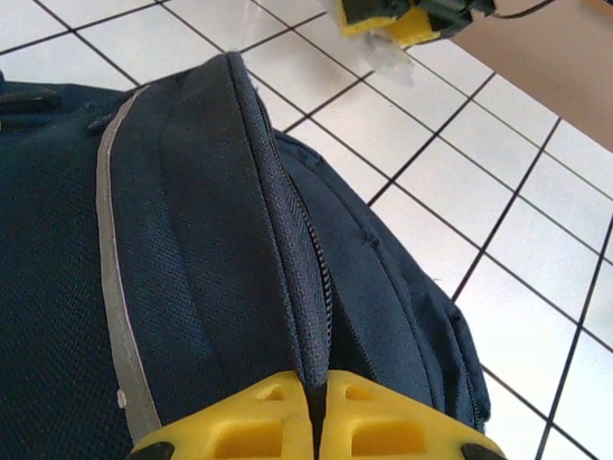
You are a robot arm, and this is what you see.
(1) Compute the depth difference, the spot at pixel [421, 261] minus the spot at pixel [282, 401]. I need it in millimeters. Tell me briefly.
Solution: by 283 millimeters
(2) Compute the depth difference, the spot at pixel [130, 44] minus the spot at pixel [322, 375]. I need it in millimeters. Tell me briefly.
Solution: by 320 millimeters
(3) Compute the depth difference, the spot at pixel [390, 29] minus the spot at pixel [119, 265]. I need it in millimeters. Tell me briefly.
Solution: by 263 millimeters
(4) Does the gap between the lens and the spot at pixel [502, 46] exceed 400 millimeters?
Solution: yes
